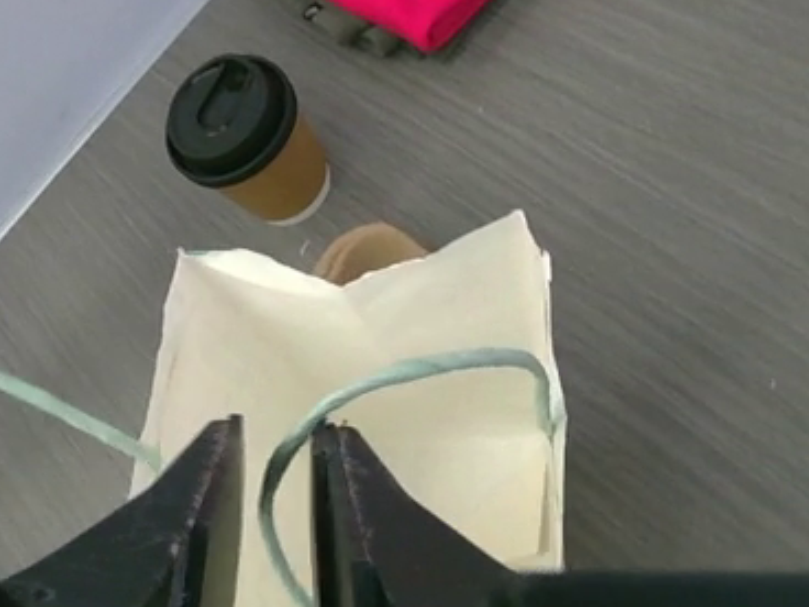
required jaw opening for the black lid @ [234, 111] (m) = 0.08
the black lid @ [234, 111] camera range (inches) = 20
